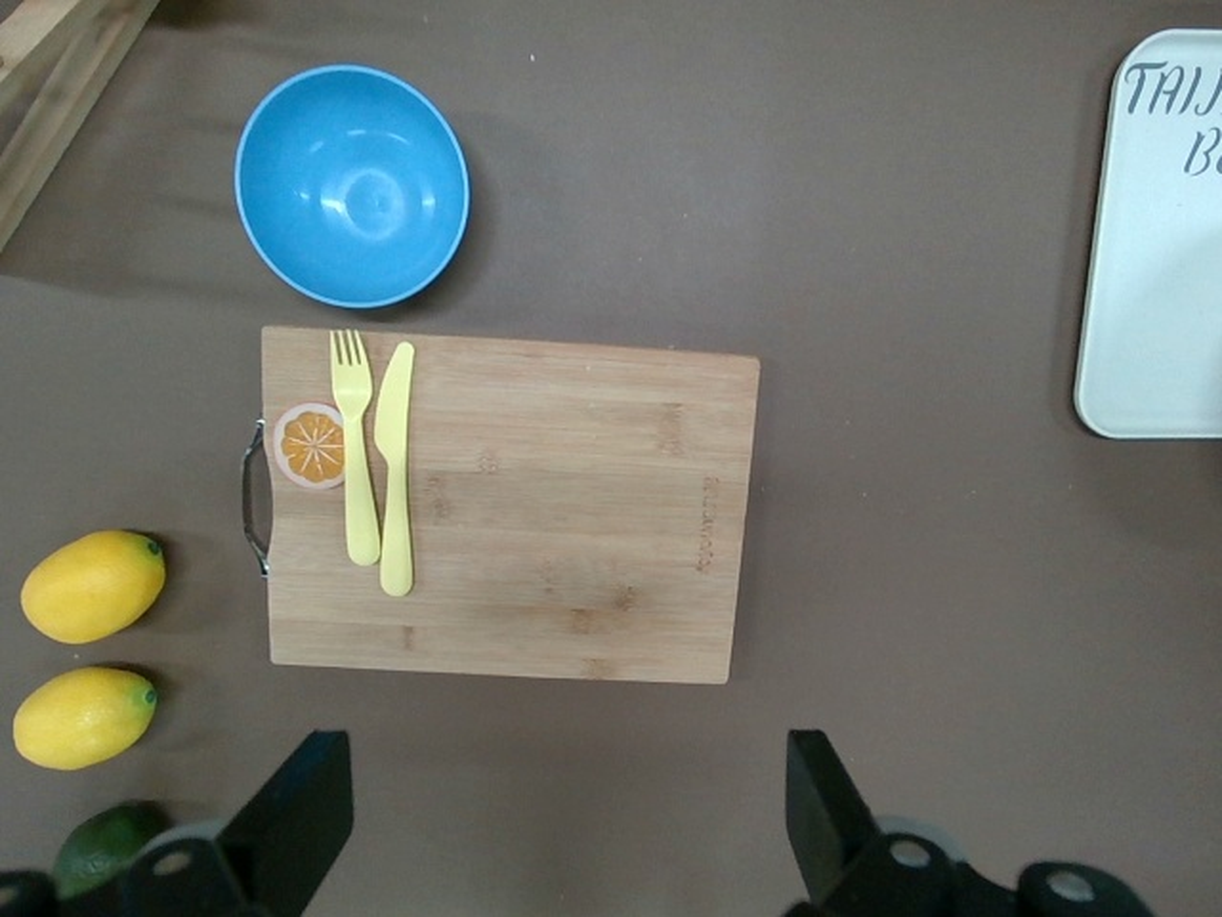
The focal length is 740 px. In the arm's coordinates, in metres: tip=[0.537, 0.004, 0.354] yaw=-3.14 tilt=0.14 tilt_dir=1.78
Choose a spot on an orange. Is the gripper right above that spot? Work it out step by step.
Orange: pixel (308, 438)
Going straight down, the gripper lands at: (586, 446)
Error right in the picture ≈ -0.184 m
Error up in the picture ≈ 0.010 m
Picture right, in the arm's axes = (cos(yaw), sin(yaw)) = (cos(-3.14), sin(-3.14)) = (-1.000, -0.002)
Picture up, in the arm's axes = (-sin(yaw), cos(yaw)) = (0.002, -1.000)
Move = error right × picture right + error up × picture up = -0.184 × (-1.000, -0.002) + 0.010 × (0.002, -1.000) = (0.184, -0.010) m
Target = tip + move = (0.537, 0.004) + (0.184, -0.010) = (0.721, -0.006) m
Length of the move = √(0.184² + (-0.010)²) = 0.184 m
Lined up (within 0.02 m)? 0.184 ≥ 0.02, so no
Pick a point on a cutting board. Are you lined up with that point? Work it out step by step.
Cutting board: pixel (579, 472)
Going straight down, the gripper lands at: (586, 446)
Error right in the picture ≈ -0.005 m
Error up in the picture ≈ -0.019 m
Picture right, in the arm's axes = (cos(yaw), sin(yaw)) = (cos(-3.14), sin(-3.14)) = (-1.000, -0.002)
Picture up, in the arm's axes = (-sin(yaw), cos(yaw)) = (0.002, -1.000)
Move = error right × picture right + error up × picture up = -0.005 × (-1.000, -0.002) + (-0.019) × (0.002, -1.000) = (0.005, 0.019) m
Target = tip + move = (0.537, 0.004) + (0.005, 0.019) = (0.542, 0.023) m
Length of the move = √(0.005² + 0.019²) = 0.01965 m
Lined up (within 0.02 m)? 0.01965 < 0.02, so yes
